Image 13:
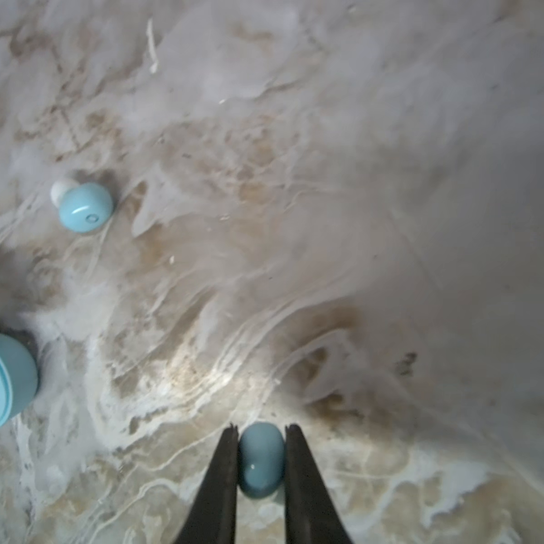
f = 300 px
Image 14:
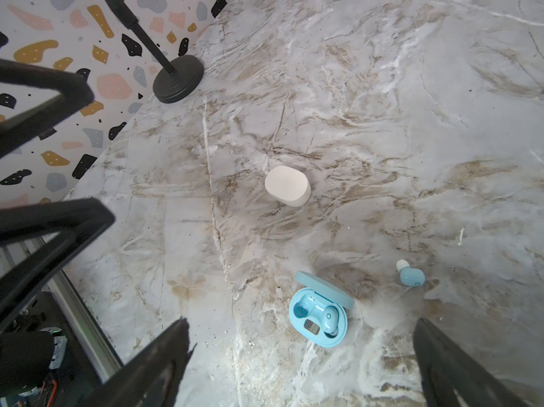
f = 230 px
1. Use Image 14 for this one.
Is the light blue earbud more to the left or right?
Right.
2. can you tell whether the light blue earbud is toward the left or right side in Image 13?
Left.
